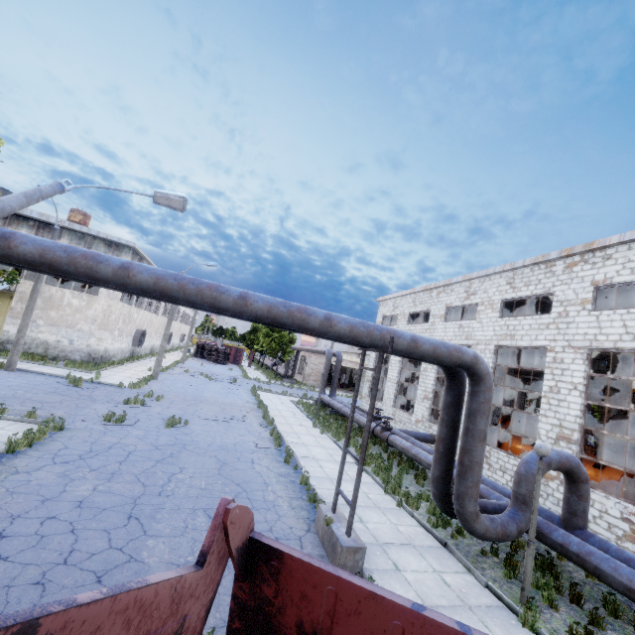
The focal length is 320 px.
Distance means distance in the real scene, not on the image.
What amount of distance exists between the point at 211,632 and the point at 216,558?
11.4ft

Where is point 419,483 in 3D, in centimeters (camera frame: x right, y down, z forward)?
(428, 700, 1337)

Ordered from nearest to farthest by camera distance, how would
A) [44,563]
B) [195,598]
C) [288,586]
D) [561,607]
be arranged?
[195,598] < [288,586] < [44,563] < [561,607]

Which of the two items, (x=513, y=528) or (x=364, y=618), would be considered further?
(x=513, y=528)

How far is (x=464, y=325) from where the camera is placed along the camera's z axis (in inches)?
763

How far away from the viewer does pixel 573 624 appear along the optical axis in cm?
666

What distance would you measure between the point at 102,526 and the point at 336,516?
16.8ft

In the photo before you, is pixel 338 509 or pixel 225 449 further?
pixel 225 449

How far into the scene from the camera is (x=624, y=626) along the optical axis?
6957 millimetres

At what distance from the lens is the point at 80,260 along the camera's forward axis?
571 centimetres

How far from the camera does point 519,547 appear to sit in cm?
957

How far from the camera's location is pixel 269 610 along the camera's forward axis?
8.02 feet

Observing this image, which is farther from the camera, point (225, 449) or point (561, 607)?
point (225, 449)

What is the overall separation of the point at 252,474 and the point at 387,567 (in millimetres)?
5206

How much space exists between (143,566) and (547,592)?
8614mm

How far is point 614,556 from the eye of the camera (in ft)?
25.4

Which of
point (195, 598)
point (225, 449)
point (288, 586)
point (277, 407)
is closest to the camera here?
point (195, 598)

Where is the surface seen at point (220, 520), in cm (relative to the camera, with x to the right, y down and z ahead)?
(-66, 139, 217)

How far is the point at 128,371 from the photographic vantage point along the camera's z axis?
26156mm

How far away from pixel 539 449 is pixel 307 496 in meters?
6.39

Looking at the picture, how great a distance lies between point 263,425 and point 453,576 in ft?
39.9

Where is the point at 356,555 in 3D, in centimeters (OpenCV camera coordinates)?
(83, 503, 672)

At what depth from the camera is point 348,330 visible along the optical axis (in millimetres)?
7086
